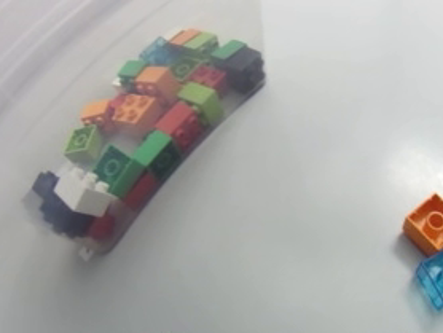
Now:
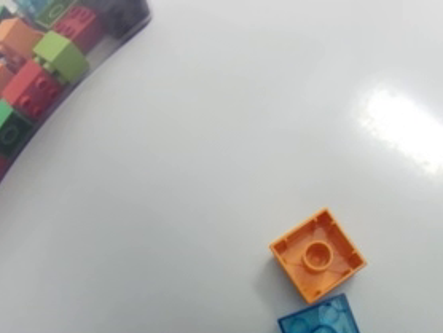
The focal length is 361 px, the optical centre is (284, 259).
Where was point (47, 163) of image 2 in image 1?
[198, 185]
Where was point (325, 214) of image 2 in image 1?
[436, 195]
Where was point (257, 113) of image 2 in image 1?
[367, 143]
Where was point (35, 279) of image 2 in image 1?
[198, 273]
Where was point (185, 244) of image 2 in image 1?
[335, 231]
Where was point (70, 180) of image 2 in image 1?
[226, 196]
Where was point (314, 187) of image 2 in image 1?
[417, 186]
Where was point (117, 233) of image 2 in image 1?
[277, 229]
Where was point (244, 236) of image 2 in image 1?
[377, 221]
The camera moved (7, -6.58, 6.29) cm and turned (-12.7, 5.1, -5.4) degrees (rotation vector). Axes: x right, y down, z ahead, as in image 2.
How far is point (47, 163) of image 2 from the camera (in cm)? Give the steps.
Match in image 1: (198, 185)
Lens distortion: too large to triangulate
Estimated depth ≈ 19.4 cm
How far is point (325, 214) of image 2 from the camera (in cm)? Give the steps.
Match in image 1: (436, 195)
Lens distortion: too large to triangulate
Estimated depth ≈ 16.1 cm
